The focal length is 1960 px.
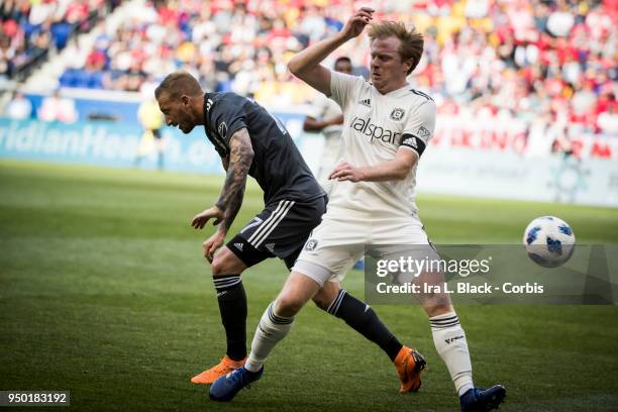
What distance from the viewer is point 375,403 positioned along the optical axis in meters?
12.0

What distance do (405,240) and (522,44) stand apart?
52075mm

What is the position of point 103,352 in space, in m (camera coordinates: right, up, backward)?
(-1.43, -1.02, -13.68)

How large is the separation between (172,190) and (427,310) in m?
32.7

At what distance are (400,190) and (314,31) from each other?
55494 millimetres

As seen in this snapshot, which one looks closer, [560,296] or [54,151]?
[560,296]

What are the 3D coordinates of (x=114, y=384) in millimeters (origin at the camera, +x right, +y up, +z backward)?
(-1180, -1082, -11914)

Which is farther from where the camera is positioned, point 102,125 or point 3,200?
point 102,125

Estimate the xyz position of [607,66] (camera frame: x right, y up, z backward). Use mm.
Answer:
(9072, 4252, -59656)

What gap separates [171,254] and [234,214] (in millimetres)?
13085

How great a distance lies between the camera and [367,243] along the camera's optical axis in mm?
11211

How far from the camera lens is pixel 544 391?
12.9 metres

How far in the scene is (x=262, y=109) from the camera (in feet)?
42.6

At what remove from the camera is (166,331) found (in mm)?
15617

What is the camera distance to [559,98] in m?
58.6

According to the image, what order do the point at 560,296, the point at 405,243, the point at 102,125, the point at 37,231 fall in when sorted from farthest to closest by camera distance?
the point at 102,125, the point at 37,231, the point at 560,296, the point at 405,243

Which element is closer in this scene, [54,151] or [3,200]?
[3,200]

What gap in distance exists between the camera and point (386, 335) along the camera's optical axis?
13031 millimetres

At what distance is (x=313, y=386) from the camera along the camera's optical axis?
12.6 m

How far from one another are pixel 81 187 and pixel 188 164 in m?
15.1

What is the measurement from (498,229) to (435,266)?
73.5ft

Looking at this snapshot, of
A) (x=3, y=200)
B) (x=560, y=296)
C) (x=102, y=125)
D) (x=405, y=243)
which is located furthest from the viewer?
(x=102, y=125)

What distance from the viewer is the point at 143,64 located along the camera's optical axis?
221 feet
